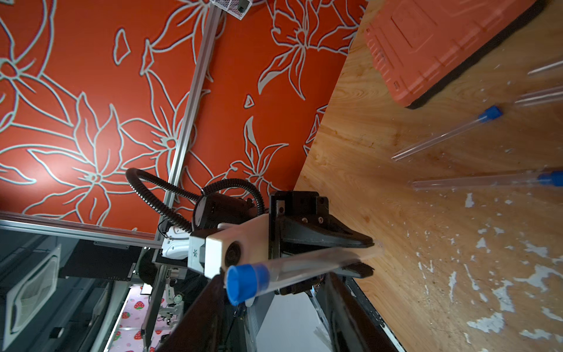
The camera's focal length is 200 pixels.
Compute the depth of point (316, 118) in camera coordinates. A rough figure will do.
74 cm

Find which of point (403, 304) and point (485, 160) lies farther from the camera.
Point (403, 304)

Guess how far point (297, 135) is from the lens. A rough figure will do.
74 cm

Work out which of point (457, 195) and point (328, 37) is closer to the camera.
Point (457, 195)

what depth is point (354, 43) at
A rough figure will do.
64 cm

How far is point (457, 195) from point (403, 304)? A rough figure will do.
18 cm

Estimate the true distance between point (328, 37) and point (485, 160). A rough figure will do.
58 cm

